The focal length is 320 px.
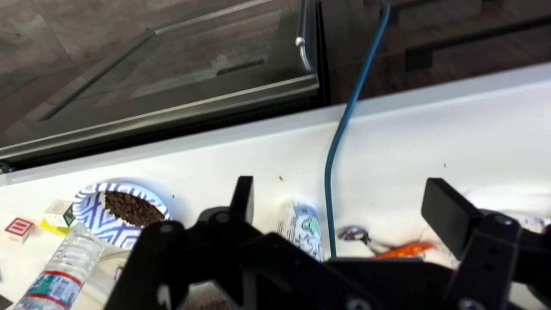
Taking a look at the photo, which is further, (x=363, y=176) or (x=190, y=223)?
(x=190, y=223)

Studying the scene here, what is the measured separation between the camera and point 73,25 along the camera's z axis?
4.757 ft

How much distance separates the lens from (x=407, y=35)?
1.902 feet

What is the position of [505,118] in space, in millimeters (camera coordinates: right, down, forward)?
(253, -42, 351)

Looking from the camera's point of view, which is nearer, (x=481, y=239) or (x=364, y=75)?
(x=481, y=239)

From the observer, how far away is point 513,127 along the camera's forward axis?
35.7cm

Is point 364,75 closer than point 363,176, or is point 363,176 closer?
point 364,75

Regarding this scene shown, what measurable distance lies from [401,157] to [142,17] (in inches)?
55.26

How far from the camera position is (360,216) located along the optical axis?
1.554 ft

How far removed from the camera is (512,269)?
0.085 m

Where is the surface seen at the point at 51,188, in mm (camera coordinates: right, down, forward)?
(-348, 49, 486)

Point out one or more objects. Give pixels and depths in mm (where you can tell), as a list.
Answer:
- patterned paper cup (304, 226): 414 mm
- blue cable (340, 134)

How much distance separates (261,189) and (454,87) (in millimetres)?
274

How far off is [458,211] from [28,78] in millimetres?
2079

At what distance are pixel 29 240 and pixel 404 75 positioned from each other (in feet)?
2.329

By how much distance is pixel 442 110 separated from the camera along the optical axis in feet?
1.153

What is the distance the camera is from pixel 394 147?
0.389m

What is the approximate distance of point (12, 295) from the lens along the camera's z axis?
731 mm
